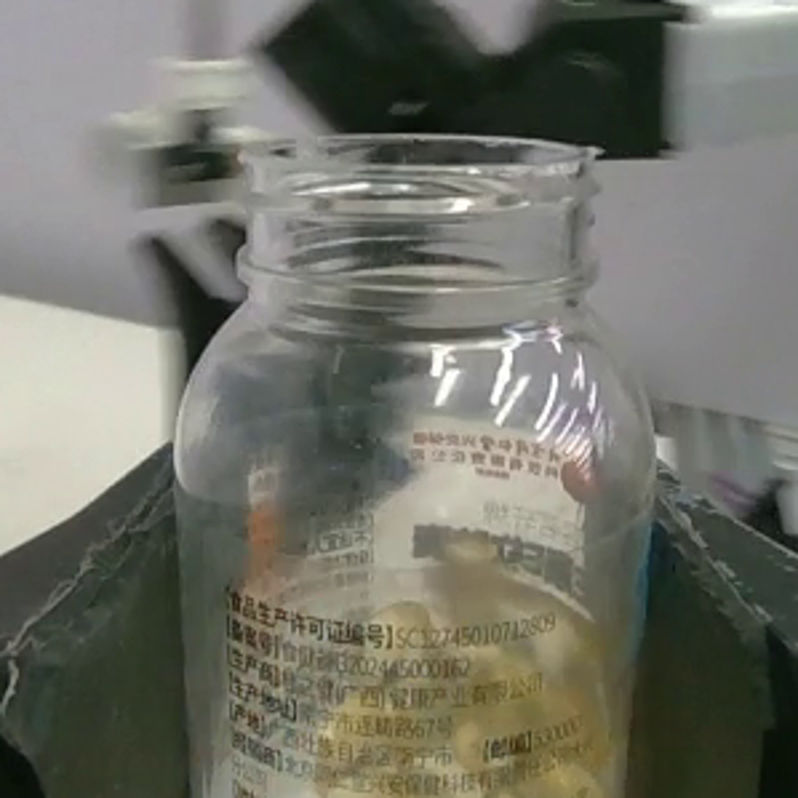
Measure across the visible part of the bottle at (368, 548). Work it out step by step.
True size ≈ 4.6 cm
Endpoints: (182, 548), (647, 548)
Size in the image = 647 − 182 = 465 px
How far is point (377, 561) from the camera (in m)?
0.09
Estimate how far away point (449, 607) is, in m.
0.09
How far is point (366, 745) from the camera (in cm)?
9.4
